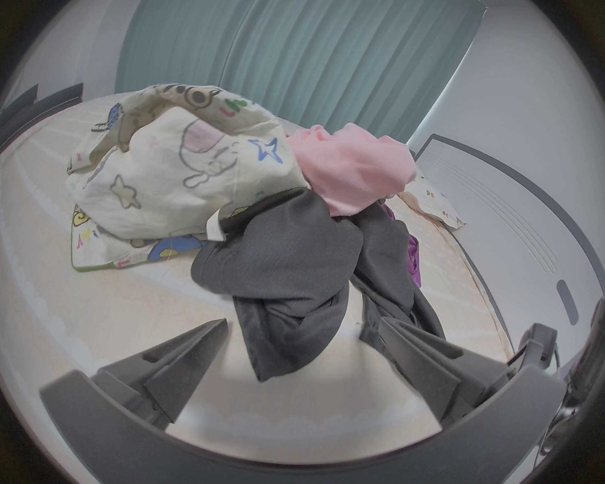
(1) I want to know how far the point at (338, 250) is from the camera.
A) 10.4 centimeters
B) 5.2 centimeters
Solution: A) 10.4 centimeters
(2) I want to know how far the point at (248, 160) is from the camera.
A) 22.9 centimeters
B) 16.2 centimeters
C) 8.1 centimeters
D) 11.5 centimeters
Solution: C) 8.1 centimeters
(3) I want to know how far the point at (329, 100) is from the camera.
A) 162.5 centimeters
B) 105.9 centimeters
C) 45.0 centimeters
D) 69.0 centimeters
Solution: B) 105.9 centimeters
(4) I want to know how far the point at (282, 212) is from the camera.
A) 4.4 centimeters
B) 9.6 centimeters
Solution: B) 9.6 centimeters
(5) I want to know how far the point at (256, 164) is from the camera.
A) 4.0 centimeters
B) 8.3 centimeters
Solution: B) 8.3 centimeters
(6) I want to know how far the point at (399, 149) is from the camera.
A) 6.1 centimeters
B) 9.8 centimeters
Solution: B) 9.8 centimeters
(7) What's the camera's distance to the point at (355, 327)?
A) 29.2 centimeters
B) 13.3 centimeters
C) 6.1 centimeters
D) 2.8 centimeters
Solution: B) 13.3 centimeters
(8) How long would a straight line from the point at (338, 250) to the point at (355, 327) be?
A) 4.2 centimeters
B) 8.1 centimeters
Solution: B) 8.1 centimeters
